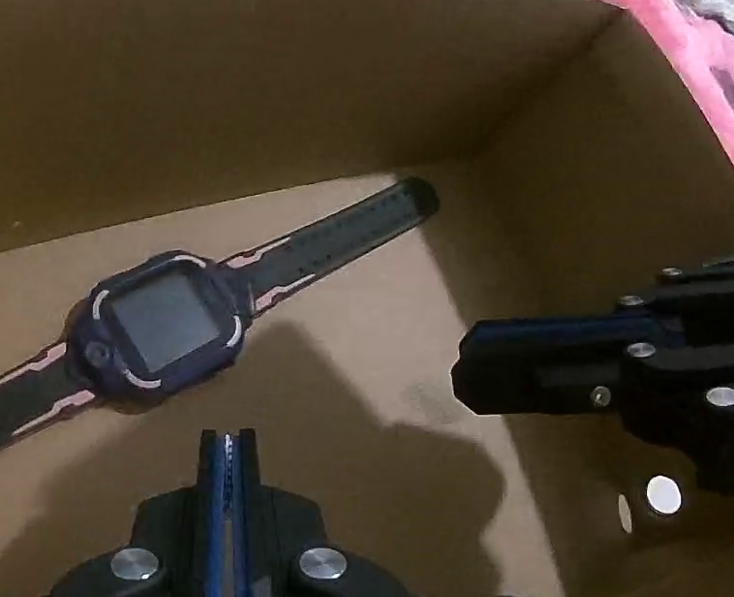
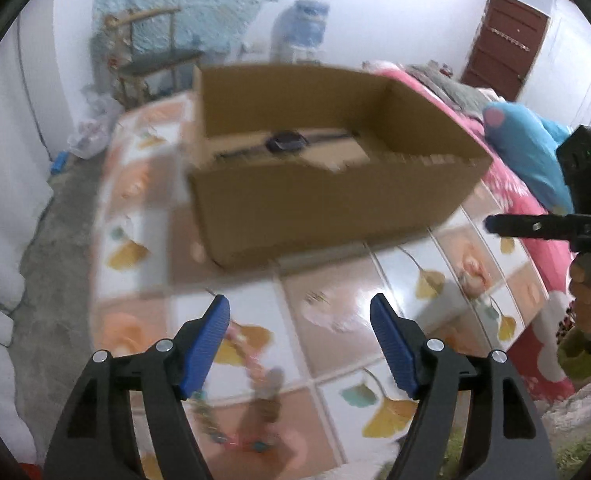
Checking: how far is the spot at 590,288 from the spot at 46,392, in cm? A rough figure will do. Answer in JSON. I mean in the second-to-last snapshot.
{"answer_cm": 23}

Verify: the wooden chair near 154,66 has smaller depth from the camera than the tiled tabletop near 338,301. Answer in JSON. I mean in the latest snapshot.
{"answer": false}

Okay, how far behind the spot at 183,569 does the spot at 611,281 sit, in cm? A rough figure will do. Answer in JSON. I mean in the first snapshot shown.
{"answer_cm": 18}

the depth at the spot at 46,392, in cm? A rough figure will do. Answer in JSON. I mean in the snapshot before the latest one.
{"answer_cm": 16}

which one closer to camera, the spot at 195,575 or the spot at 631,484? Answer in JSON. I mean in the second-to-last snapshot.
{"answer": "spot at 195,575"}

